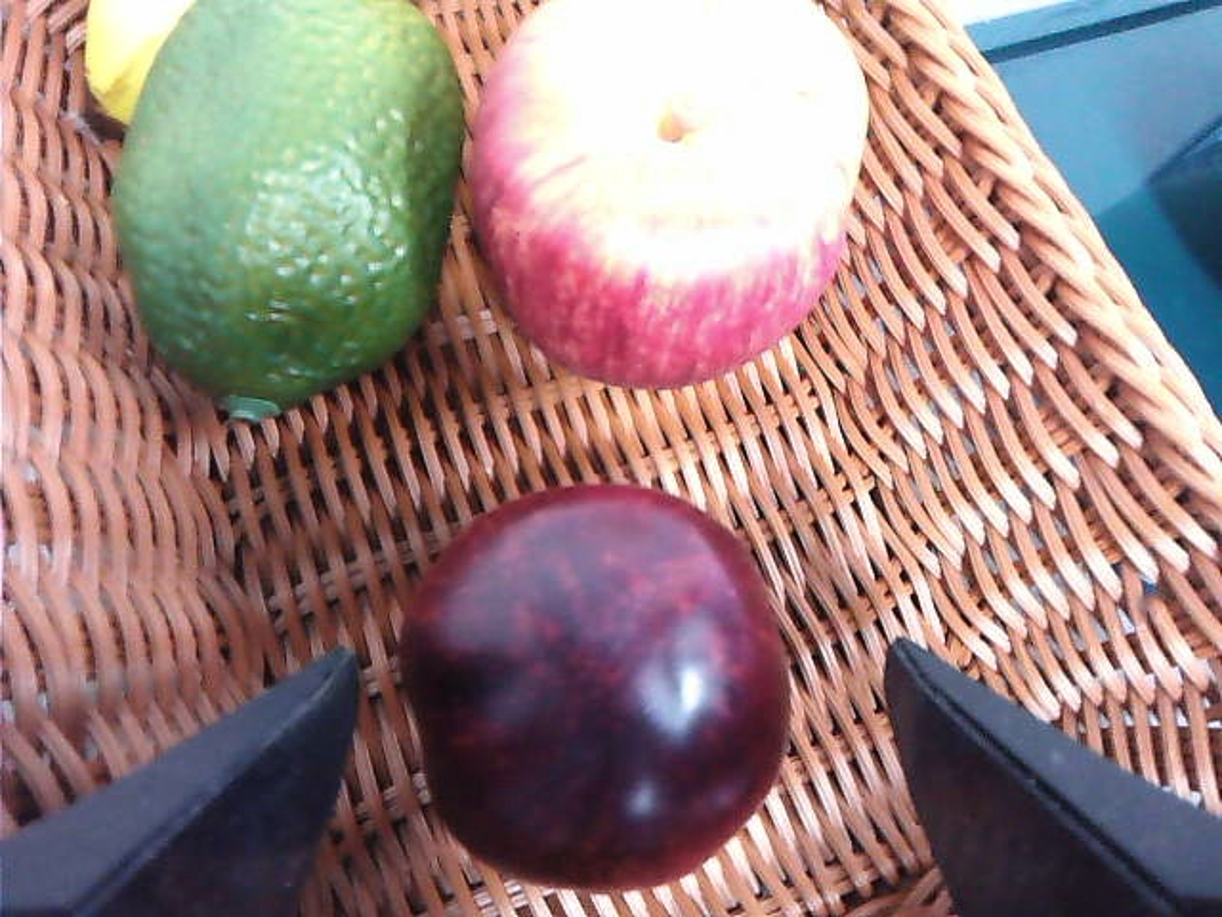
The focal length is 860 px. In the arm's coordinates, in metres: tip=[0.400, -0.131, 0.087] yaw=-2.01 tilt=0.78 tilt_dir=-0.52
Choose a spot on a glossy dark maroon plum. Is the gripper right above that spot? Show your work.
Glossy dark maroon plum: at (596, 686)
Where the gripper would land: (632, 668)
Offset right in the image ≈ -0.005 m
Offset up in the image ≈ -0.005 m
Image right, in the arm's axes = (cos(yaw), sin(yaw)) = (cos(-2.01), sin(-2.01)) = (-0.425, -0.905)
Image up, in the arm's axes = (-sin(yaw), cos(yaw)) = (0.905, -0.425)
Move = offset right * image right + offset up * image up = -0.005 * (-0.425, -0.905) + (-0.005) * (0.905, -0.425) = (-0.002, 0.007) m
Goal = tip + move = (0.400, -0.131) + (-0.002, 0.007) = (0.398, -0.124) m
Length of the move = sqrt((-0.002)^2 + 0.007^2) = 0.007 m
Lined up (within 0.02 m)? 0.007 < 0.02, so yes
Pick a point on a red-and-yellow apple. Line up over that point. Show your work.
Red-and-yellow apple: at (667, 182)
Where the gripper would land: (632, 668)
Offset right in the image ≈ 0.005 m
Offset up in the image ≈ 0.070 m
Image right, in the arm's axes = (cos(yaw), sin(yaw)) = (cos(-2.01), sin(-2.01)) = (-0.425, -0.905)
Image up, in the arm's axes = (-sin(yaw), cos(yaw)) = (0.905, -0.425)
Move = offset right * image right + offset up * image up = 0.005 * (-0.425, -0.905) + 0.070 * (0.905, -0.425) = (0.061, -0.034) m
Goal = tip + move = (0.400, -0.131) + (0.061, -0.034) = (0.461, -0.165) m
Length of the move = sqrt(0.061^2 + (-0.034)^2) = 0.070 m
Lined up already (within 0.02 m)? 0.070 >= 0.02, so no
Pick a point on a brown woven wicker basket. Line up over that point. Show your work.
Brown woven wicker basket: at (993, 476)
Where the gripper would land: (632, 668)
Offset right in the image ≈ 0.072 m
Offset up in the image ≈ 0.042 m
Image right, in the arm's axes = (cos(yaw), sin(yaw)) = (cos(-2.01), sin(-2.01)) = (-0.425, -0.905)
Image up, in the arm's axes = (-sin(yaw), cos(yaw)) = (0.905, -0.425)
Move = offset right * image right + offset up * image up = 0.072 * (-0.425, -0.905) + 0.042 * (0.905, -0.425) = (0.007, -0.083) m
Goal = tip + move = (0.400, -0.131) + (0.007, -0.083) = (0.407, -0.214) m
Length of the move = sqrt(0.007^2 + (-0.083)^2) = 0.083 m
Lined up already (within 0.02 m)? 0.083 >= 0.02, so no
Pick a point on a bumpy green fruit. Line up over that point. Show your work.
Bumpy green fruit: at (289, 190)
Where the gripper would land: (632, 668)
Offset right in the image ≈ -0.055 m
Offset up in the image ≈ 0.073 m
Image right, in the arm's axes = (cos(yaw), sin(yaw)) = (cos(-2.01), sin(-2.01)) = (-0.425, -0.905)
Image up, in the arm's axes = (-sin(yaw), cos(yaw)) = (0.905, -0.425)
Move = offset right * image right + offset up * image up = -0.055 * (-0.425, -0.905) + 0.073 * (0.905, -0.425) = (0.089, 0.019) m
Goal = tip + move = (0.400, -0.131) + (0.089, 0.019) = (0.489, -0.112) m
Length of the move = sqrt(0.089^2 + 0.019^2) = 0.091 m
Lined up already (within 0.02 m)? 0.091 >= 0.02, so no
